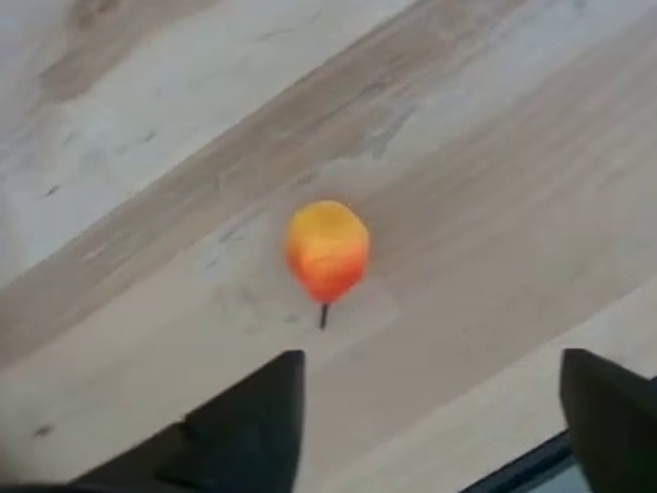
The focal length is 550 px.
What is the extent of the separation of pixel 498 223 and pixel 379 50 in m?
0.081

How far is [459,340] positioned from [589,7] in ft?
0.455

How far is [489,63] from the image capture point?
7.85 inches

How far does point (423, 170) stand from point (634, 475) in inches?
5.93

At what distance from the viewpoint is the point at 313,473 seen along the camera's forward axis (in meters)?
0.256

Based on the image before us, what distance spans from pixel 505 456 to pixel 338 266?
0.136 meters

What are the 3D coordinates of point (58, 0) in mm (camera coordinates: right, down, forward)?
(-90, -82, 195)

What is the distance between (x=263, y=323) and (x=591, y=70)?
162 millimetres

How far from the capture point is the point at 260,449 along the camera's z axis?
78 mm

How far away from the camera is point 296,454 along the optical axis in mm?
96

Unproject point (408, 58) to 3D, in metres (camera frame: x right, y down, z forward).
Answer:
(0.029, -0.067, 0.199)

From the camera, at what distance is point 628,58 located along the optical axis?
0.198m

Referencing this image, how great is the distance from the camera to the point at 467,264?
0.223 meters

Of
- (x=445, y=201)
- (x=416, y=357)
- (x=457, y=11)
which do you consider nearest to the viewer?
(x=457, y=11)

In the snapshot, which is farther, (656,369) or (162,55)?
(656,369)

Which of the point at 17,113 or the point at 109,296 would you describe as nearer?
the point at 17,113

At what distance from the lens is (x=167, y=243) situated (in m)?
0.221

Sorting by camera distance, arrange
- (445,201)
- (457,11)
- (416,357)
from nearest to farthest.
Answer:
1. (457,11)
2. (445,201)
3. (416,357)

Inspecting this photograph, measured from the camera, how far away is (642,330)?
23.2 centimetres

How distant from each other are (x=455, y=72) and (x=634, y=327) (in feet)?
0.452

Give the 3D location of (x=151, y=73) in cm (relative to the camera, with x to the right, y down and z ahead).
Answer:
(-6.1, -6.0, 20.2)

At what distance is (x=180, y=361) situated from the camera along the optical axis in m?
0.237
